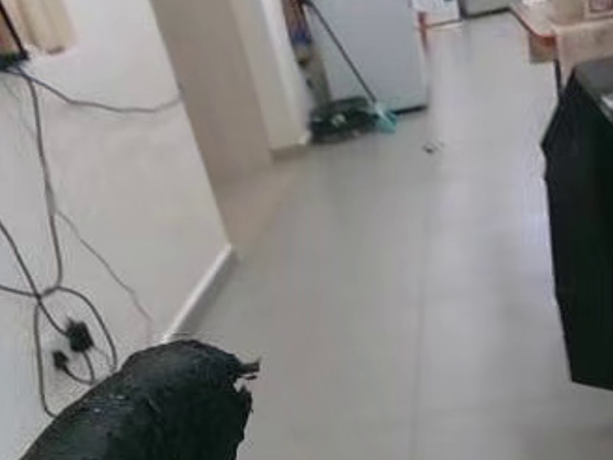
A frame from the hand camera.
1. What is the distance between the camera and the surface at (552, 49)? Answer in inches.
It's 54.9 inches away.
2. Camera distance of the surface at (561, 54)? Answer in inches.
Maybe 53.9 inches.
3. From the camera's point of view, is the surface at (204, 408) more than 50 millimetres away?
Yes.
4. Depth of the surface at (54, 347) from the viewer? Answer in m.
Somewhere near 1.685 metres.
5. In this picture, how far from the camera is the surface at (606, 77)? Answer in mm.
Roughly 898 millimetres.
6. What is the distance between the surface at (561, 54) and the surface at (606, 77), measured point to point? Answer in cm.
Around 50.1 centimetres.
